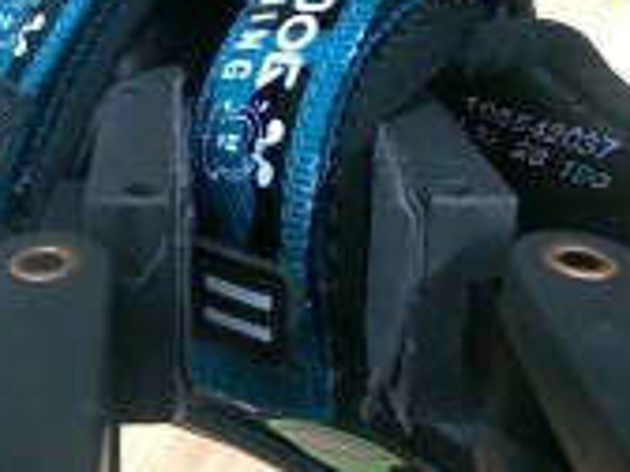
(1) The point at (489,121) is how far from the camera?
Solution: 0.114 metres.
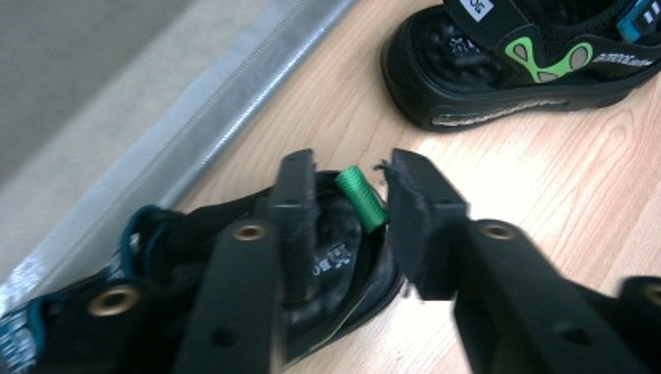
(2) The point at (291,99) is how far from the camera?
Solution: 0.207 metres.
